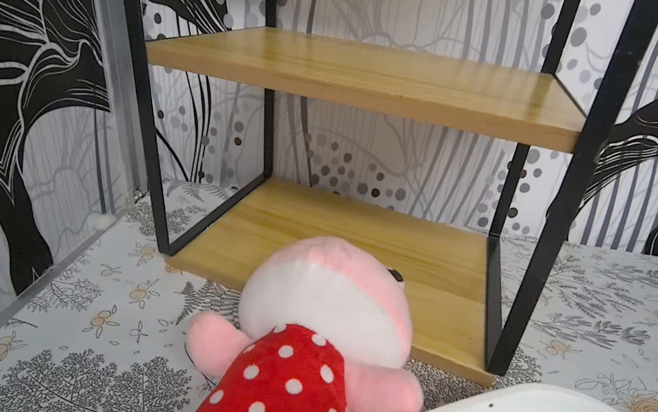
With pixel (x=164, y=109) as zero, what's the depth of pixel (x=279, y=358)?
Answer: -30.4 cm.
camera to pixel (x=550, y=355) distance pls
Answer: 32.3 cm.
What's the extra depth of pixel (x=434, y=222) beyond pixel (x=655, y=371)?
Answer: 14.0 cm.
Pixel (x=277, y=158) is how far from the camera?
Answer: 51.2 cm.
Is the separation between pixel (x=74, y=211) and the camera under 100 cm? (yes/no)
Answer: Yes.
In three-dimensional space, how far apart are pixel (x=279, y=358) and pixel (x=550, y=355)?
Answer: 24.4 cm.
